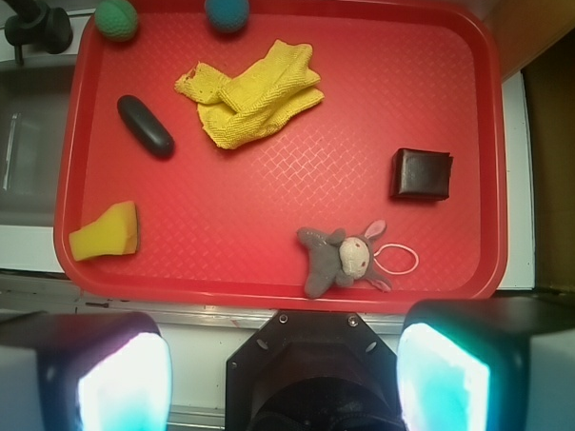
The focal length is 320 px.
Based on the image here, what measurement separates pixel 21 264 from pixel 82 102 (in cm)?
17.9

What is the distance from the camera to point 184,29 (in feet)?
1.03

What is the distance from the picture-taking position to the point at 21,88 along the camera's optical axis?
312 mm

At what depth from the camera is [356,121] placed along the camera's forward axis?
309 mm

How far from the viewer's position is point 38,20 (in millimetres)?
280

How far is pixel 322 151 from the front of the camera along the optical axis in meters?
0.31

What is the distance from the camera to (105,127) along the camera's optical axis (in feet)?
1.00

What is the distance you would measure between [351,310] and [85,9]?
0.42m

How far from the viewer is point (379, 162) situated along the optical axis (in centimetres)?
30.7

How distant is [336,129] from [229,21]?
0.15 meters

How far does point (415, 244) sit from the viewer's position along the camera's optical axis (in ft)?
0.99

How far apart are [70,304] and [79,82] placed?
0.733 ft

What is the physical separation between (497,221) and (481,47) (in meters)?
0.18

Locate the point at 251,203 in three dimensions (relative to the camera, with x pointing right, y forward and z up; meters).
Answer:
(-0.034, 0.300, 0.012)

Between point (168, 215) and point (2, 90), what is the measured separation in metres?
0.25

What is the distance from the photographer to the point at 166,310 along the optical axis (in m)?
0.29

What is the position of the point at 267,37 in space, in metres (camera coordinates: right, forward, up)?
(-0.021, 0.314, 0.182)

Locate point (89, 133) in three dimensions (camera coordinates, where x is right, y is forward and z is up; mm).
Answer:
(-200, 302, 83)
